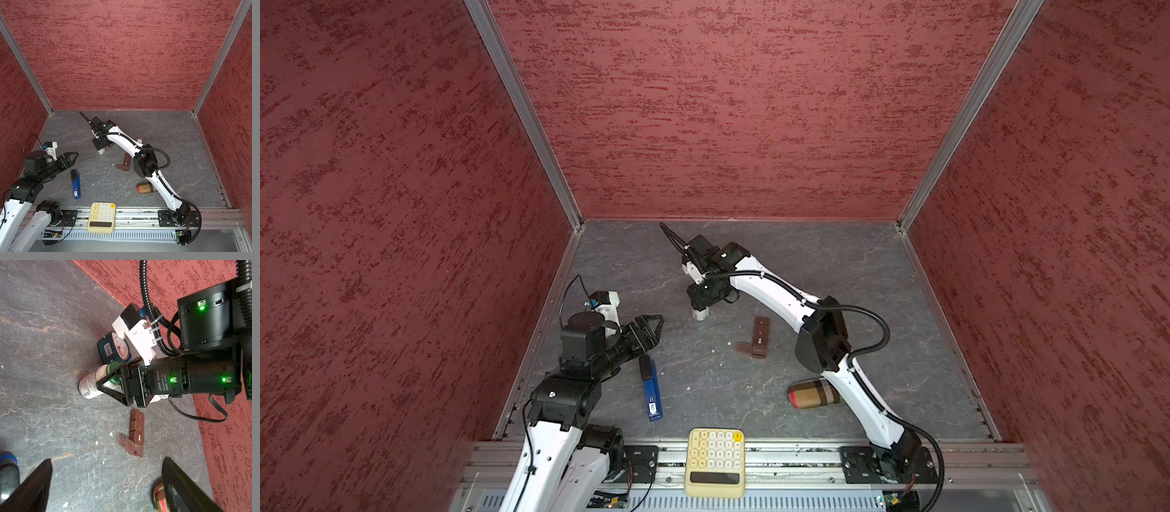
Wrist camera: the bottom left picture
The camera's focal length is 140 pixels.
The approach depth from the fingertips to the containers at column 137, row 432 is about 23.1 centimeters.
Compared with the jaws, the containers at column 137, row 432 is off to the right.
